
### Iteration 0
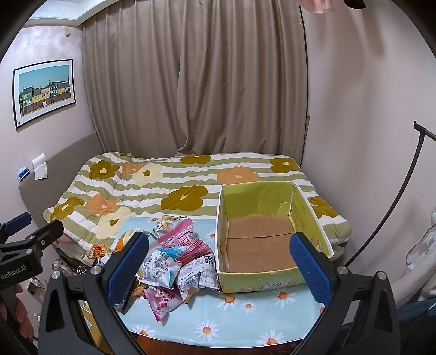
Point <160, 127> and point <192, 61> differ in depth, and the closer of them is point <192, 61>.
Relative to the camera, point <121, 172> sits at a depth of 1283mm.

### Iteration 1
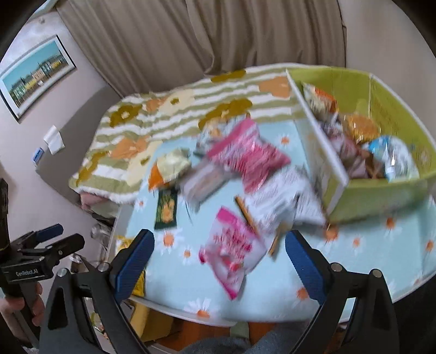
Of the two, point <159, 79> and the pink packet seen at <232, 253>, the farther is point <159, 79>.
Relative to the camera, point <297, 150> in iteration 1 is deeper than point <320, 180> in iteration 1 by 120mm.
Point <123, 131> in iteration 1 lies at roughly 953mm from the camera.
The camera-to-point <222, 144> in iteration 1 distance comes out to 292mm.
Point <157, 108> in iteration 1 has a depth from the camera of 1090mm.
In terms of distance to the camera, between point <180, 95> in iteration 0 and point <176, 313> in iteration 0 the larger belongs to point <180, 95> in iteration 0.
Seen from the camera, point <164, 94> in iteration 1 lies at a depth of 1285mm.
